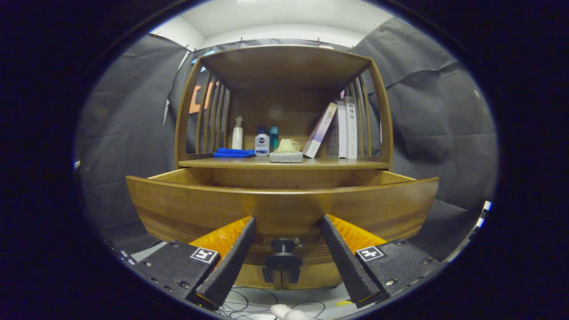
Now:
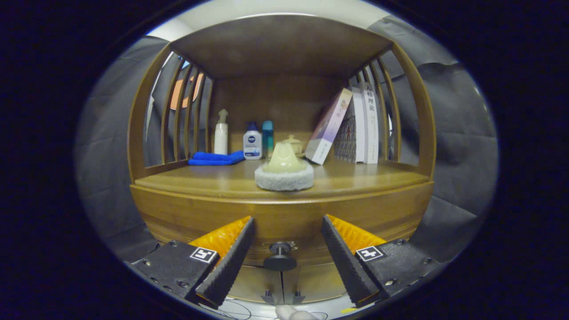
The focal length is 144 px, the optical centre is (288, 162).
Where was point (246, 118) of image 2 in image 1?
[257, 124]
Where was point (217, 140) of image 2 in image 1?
[234, 140]
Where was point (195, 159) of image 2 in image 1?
[219, 153]
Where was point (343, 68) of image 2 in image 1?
[333, 84]
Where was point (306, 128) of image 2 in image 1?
[303, 133]
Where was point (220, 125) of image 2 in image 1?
[237, 128]
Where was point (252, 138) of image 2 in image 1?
[262, 140]
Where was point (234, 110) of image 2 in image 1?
[248, 117]
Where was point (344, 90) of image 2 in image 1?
[331, 103]
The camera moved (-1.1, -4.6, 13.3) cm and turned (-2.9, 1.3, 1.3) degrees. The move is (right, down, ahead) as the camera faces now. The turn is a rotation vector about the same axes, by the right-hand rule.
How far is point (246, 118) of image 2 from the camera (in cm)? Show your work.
In image 1: (257, 124)
Lens distortion: too large to triangulate
Depth by eye ≈ 47.3 cm
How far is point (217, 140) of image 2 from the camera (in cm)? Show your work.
In image 1: (234, 140)
Lens distortion: too large to triangulate
Depth by eye ≈ 42.5 cm
